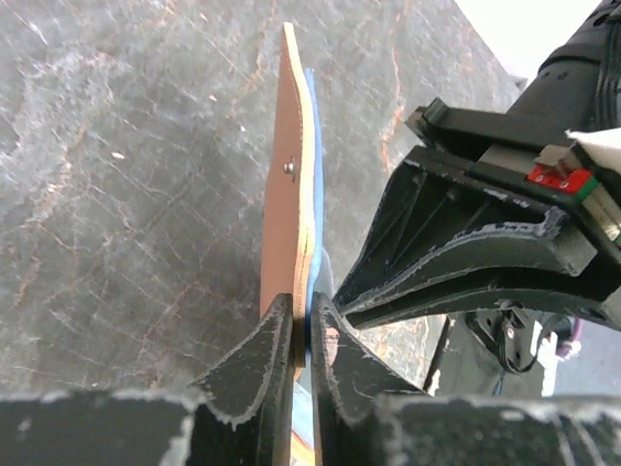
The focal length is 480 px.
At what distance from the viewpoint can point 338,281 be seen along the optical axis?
0.289 m

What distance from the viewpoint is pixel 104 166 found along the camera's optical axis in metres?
0.221

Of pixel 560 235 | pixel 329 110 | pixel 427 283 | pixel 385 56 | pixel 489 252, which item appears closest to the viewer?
pixel 560 235

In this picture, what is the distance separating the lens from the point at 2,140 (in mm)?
197

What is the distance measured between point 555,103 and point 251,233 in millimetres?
157

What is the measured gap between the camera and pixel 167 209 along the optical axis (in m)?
0.234

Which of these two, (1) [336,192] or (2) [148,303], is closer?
(2) [148,303]

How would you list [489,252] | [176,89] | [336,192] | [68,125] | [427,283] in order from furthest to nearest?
[336,192]
[176,89]
[68,125]
[427,283]
[489,252]

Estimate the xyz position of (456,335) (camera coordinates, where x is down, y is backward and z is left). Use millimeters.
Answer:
(74, -343, -106)

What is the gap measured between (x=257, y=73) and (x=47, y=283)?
183mm

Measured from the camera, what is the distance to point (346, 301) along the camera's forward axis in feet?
0.729

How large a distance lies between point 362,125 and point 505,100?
0.897ft

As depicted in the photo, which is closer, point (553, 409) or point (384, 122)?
point (553, 409)

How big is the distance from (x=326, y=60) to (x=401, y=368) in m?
0.227

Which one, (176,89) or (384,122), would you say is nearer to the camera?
(176,89)

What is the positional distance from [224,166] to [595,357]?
41.8cm

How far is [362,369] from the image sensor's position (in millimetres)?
87

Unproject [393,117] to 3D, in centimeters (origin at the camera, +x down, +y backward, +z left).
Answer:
(-9.4, -38.9, -6.7)

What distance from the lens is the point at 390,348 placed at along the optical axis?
29.7 cm

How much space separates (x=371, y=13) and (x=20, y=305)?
0.368 m

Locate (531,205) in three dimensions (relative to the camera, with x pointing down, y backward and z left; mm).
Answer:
(-8, -144, -67)

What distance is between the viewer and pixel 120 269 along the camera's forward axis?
209mm

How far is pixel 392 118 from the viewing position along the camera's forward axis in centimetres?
38.7
